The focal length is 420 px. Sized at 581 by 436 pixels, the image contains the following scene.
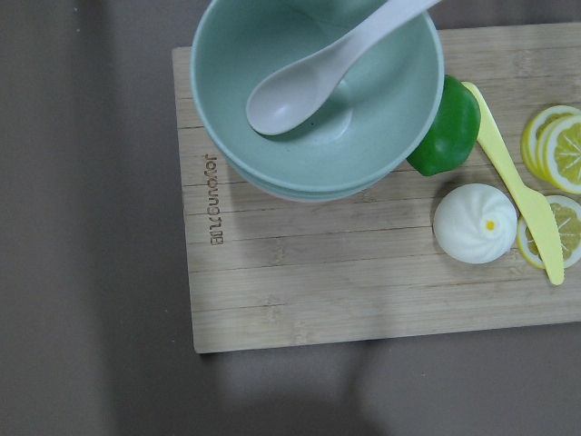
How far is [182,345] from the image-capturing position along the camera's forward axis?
34.0 centimetres

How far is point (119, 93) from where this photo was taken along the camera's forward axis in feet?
1.10

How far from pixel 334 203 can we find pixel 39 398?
0.28 metres

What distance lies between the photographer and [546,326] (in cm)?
34.6

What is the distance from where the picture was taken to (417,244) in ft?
1.08

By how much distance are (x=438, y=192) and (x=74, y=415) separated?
0.34m

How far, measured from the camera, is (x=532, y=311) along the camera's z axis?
0.33 meters

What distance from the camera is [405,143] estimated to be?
22.3cm

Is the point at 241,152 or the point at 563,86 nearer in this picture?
the point at 241,152

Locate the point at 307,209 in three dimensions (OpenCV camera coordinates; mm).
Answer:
(12, -6, 326)

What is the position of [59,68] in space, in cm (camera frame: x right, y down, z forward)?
(-18.6, -11.9, 33.5)

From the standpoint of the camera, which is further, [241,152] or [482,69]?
[482,69]

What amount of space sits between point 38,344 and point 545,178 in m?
0.42

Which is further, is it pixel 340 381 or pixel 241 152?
pixel 340 381

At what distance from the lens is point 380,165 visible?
219 mm

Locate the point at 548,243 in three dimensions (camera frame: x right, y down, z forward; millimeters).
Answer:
(201, 21, 327)

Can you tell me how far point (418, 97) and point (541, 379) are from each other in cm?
26.7

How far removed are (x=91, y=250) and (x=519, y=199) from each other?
34.1 cm

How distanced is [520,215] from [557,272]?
0.175 feet

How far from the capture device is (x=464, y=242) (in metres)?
0.30

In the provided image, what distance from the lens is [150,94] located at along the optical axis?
33.7 cm
